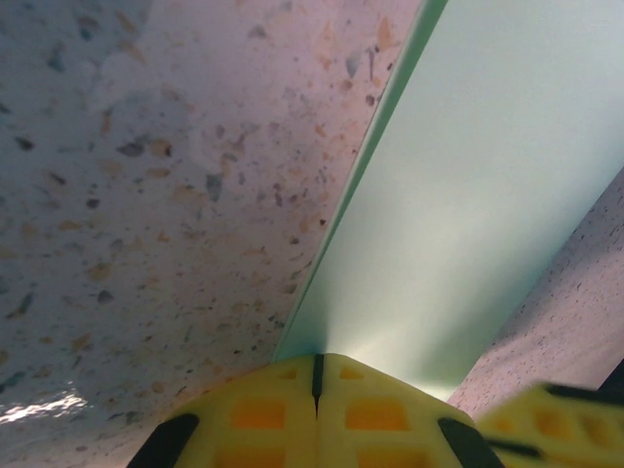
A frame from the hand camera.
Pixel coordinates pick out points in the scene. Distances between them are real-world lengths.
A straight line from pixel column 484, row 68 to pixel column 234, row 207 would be 5.5 cm long.
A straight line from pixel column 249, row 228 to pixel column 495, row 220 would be 7.6 cm long.
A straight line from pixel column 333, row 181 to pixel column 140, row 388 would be 5.0 cm long.
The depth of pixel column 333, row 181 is 6.7 cm.
